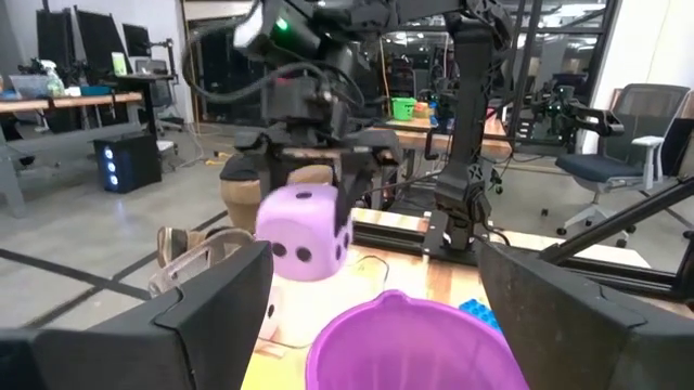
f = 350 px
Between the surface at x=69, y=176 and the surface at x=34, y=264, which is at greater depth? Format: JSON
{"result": "surface at x=69, y=176"}
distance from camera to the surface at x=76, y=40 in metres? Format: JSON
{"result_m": 3.02}
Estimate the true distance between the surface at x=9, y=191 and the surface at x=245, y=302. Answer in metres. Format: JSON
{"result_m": 3.53}
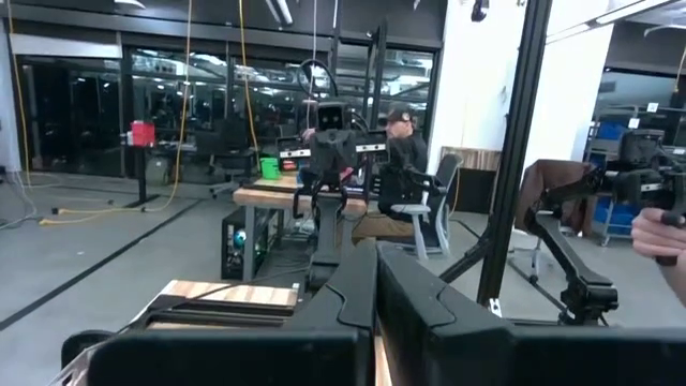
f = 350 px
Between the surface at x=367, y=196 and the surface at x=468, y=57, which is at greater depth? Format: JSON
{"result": "surface at x=468, y=57"}
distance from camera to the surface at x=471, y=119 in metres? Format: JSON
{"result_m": 4.43}
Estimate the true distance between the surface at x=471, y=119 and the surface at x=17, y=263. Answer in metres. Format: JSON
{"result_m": 4.72}
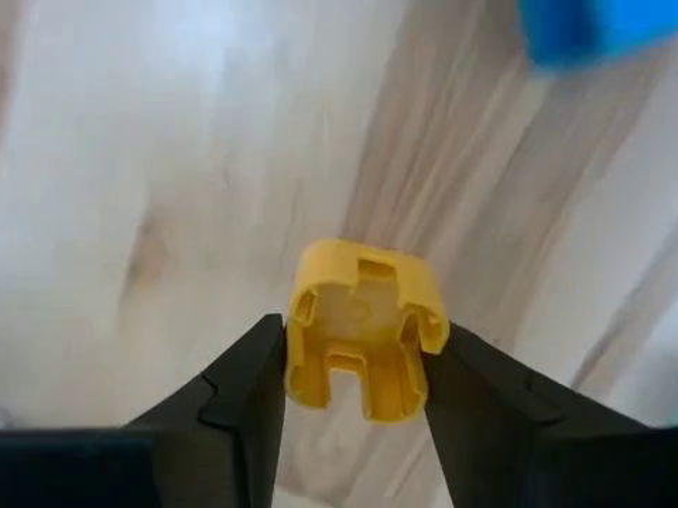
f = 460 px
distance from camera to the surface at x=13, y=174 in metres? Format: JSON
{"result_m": 0.12}
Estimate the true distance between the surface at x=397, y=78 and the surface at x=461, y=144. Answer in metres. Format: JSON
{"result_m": 0.02}
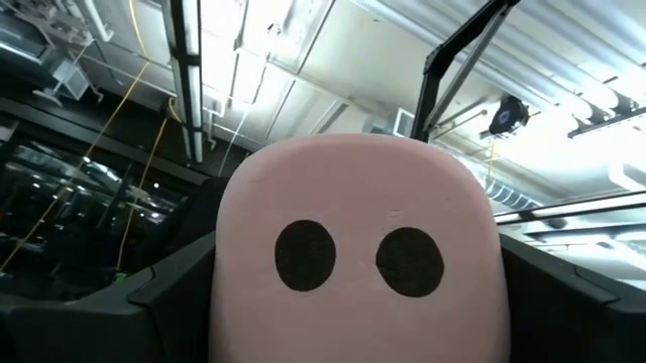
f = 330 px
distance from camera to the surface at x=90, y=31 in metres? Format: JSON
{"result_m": 3.13}
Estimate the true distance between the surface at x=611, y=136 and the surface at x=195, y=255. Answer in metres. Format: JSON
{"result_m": 2.83}
